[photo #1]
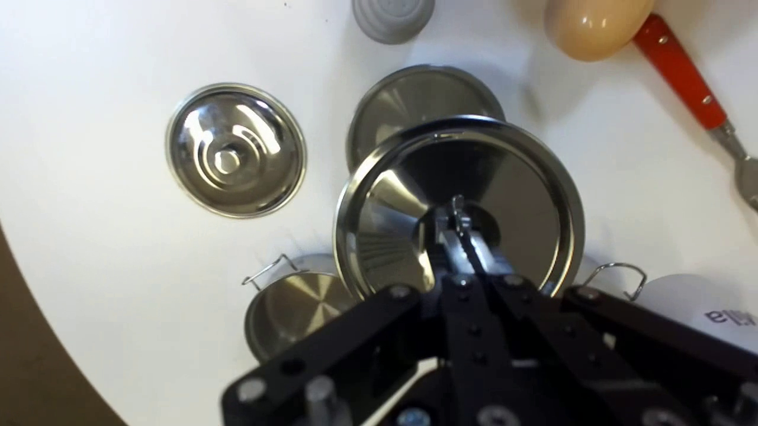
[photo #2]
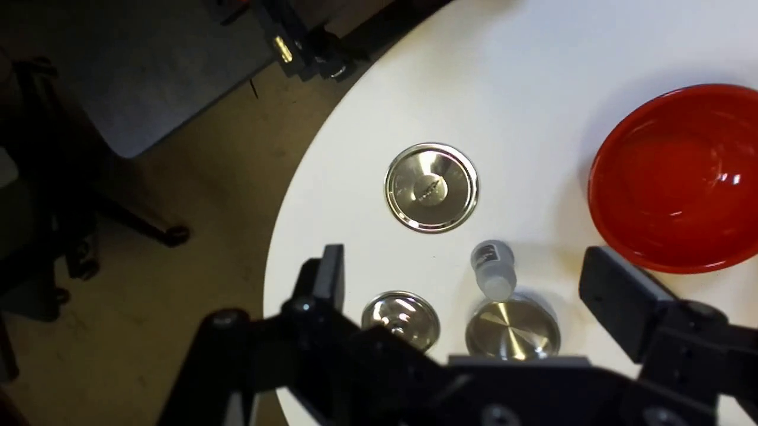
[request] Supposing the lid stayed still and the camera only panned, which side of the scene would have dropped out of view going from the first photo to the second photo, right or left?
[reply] right
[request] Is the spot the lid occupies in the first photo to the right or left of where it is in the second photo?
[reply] left
